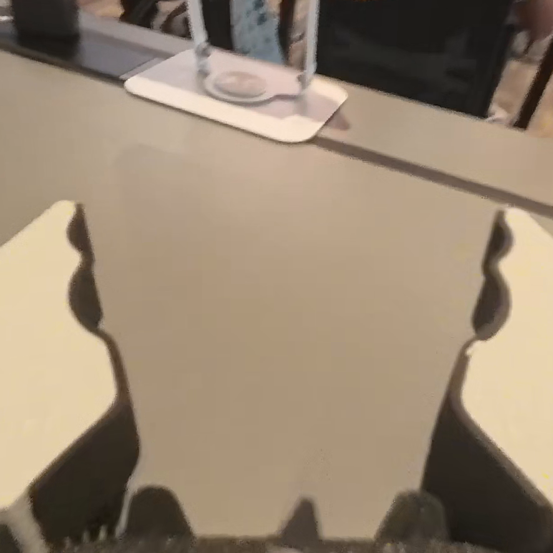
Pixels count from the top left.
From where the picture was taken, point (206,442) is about 10.7 inches away.
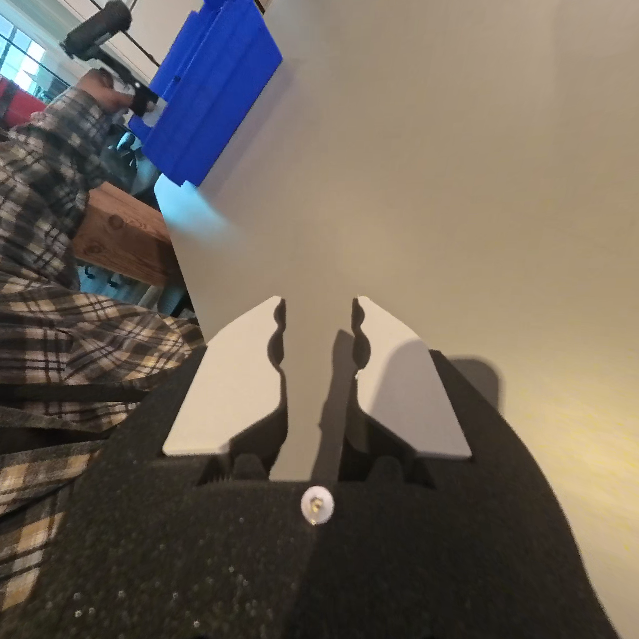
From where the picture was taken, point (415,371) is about 3.3 inches away.
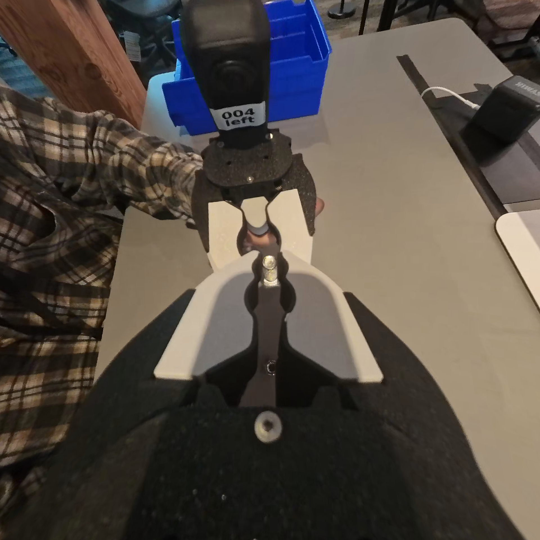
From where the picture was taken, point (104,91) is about 24.0 inches away.
